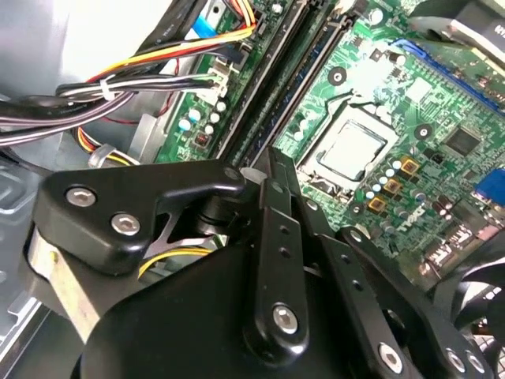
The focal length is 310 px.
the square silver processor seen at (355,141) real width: 47 mm
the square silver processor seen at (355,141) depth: 216 mm
